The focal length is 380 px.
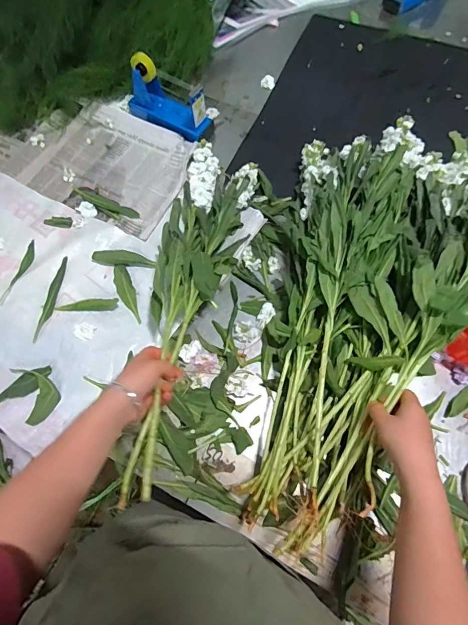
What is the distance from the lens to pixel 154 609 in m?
0.250

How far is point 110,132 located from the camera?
0.888m

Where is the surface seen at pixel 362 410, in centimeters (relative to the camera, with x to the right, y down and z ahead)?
(19.1, 14.6, 57.1)

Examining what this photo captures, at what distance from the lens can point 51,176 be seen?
83.8 centimetres

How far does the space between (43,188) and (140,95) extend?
29.5 cm

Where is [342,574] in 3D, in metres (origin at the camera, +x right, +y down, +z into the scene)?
(0.153, 0.369, 0.538)

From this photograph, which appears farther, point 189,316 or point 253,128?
point 253,128

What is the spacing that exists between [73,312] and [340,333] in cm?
46.8

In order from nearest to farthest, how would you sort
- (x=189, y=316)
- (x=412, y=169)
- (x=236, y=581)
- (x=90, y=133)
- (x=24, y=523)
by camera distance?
(x=236, y=581)
(x=24, y=523)
(x=189, y=316)
(x=412, y=169)
(x=90, y=133)

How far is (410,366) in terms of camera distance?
0.551 metres

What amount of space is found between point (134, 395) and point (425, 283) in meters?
0.446

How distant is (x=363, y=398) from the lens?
573mm

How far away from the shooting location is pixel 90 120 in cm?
90.3

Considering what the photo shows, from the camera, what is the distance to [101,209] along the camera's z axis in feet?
2.619

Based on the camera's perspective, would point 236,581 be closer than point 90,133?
Yes

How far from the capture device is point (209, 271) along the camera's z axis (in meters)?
0.650

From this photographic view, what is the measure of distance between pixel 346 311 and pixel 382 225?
16.9cm

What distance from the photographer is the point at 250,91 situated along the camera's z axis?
3.090 ft

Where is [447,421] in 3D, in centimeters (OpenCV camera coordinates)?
(34.7, 17.7, 62.2)

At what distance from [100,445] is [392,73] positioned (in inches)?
39.98

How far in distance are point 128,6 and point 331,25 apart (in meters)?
0.518

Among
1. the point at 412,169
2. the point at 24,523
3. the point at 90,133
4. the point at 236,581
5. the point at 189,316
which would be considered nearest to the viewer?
the point at 236,581

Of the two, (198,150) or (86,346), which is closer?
(86,346)
